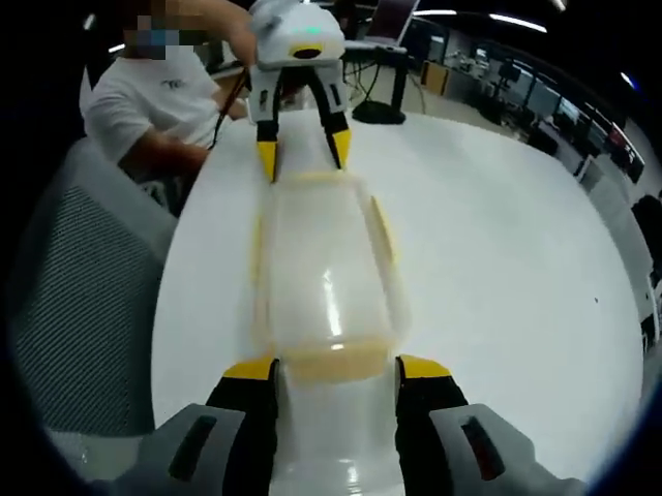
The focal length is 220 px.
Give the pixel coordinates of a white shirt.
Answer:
[140, 98]

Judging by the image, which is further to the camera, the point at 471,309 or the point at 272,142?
the point at 272,142

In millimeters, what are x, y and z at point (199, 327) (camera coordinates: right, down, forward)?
(-109, 58, 146)

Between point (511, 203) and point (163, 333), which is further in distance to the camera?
point (511, 203)

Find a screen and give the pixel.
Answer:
(388, 21)

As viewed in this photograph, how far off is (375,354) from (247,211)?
18.1 centimetres

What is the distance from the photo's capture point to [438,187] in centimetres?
24.6

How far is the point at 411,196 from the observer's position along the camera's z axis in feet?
0.76

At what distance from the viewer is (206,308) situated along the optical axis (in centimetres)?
15.5

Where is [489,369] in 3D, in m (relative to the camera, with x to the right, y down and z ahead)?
(0.130, 0.096, 0.129)

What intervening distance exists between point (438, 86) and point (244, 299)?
5.01 meters

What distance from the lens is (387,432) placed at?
0.11m

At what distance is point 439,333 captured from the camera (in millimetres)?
150

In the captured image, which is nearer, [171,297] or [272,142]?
[171,297]

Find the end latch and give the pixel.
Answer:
[334, 362]

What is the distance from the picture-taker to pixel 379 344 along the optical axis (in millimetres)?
145

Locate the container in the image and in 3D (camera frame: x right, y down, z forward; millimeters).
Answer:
[326,274], at (-6, 16, 176)

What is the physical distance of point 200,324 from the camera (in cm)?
14.7

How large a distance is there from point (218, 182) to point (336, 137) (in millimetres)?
156

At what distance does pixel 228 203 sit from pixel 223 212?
0.047 ft

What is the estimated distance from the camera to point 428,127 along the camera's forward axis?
1.183 feet
